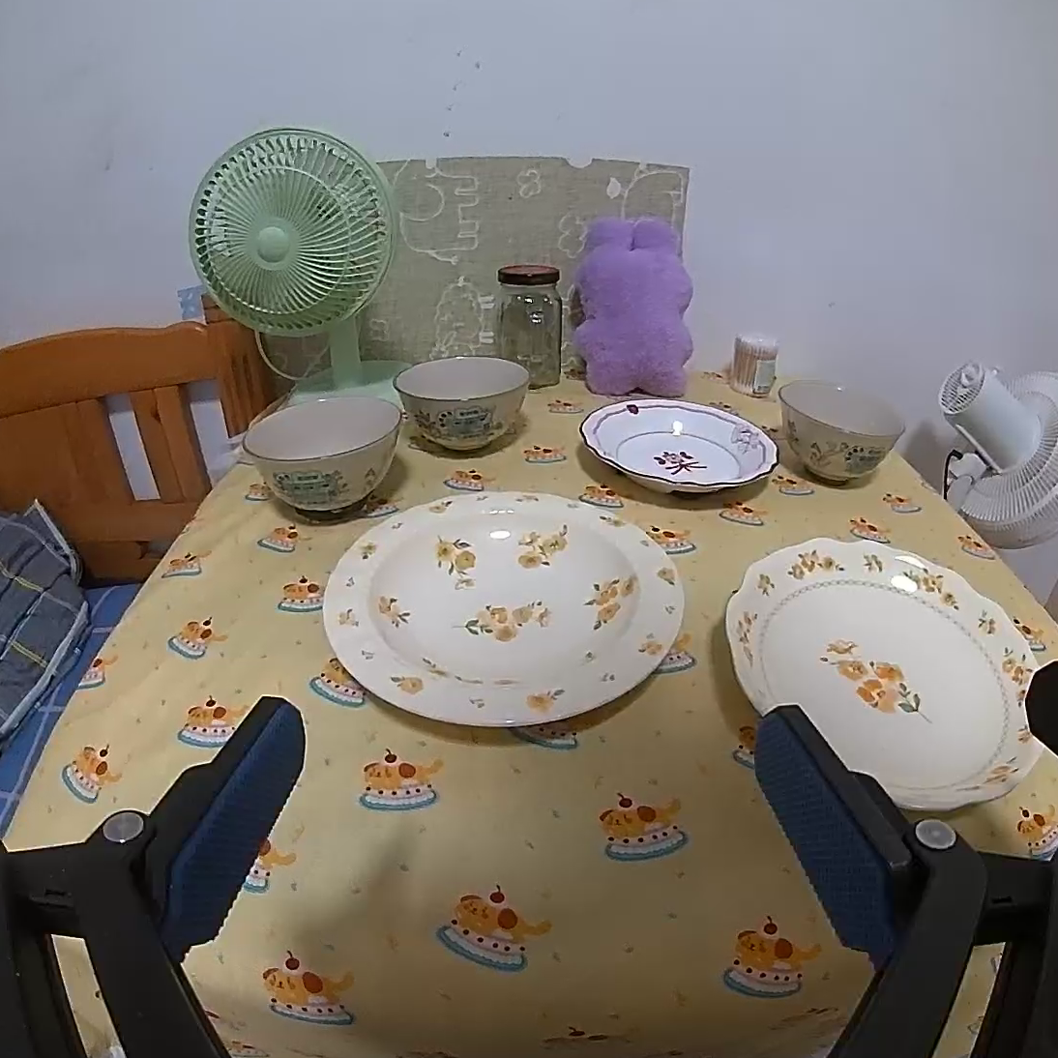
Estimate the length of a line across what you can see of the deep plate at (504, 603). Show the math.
True size ~ 19.9 cm
Edge pixels: (323, 609), (684, 609)
Size in pixels = 684 - 323 = 361 px
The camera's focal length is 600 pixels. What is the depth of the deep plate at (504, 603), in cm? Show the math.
Distance = focal length * true size / size in pixels = 600 * 19.9 / 361 = 33.1 cm
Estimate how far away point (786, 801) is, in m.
0.094
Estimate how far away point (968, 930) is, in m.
0.045
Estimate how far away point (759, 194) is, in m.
0.635
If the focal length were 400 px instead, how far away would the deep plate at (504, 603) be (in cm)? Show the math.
Distance = focal length * true size / size in pixels = 400 * 19.9 / 361 = 22.0 cm
